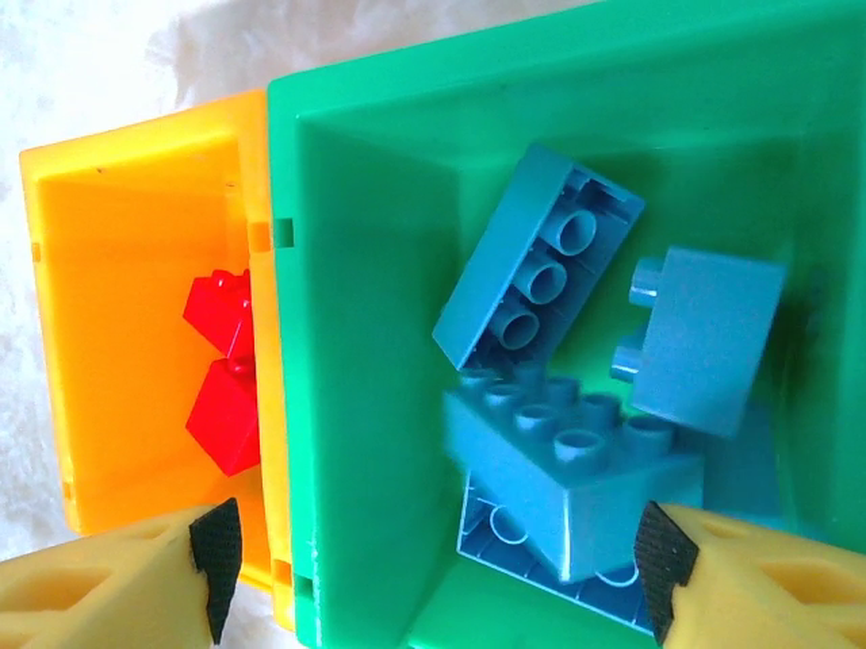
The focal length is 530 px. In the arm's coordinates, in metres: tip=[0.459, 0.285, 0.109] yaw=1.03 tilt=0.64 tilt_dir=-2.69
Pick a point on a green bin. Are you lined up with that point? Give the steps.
Green bin: at (379, 135)
Where the gripper would land if lowered straight down: (510, 471)
Offset right in the image ≈ -0.037 m
Offset up in the image ≈ 0.078 m
Image right, in the arm's axes = (cos(yaw), sin(yaw)) = (cos(1.03), sin(1.03)) = (0.515, 0.857)
Image up, in the arm's axes = (-sin(yaw), cos(yaw)) = (-0.857, 0.515)
Move = offset right × image right + offset up × image up = -0.037 × (0.515, 0.857) + 0.078 × (-0.857, 0.515) = (-0.086, 0.008) m
New position = tip + move = (0.459, 0.285) + (-0.086, 0.008) = (0.373, 0.293) m
Distance to move = √((-0.086)² + 0.008²) = 0.086 m
Lined up (within 0.02 m)? 0.086 ≥ 0.02, so no
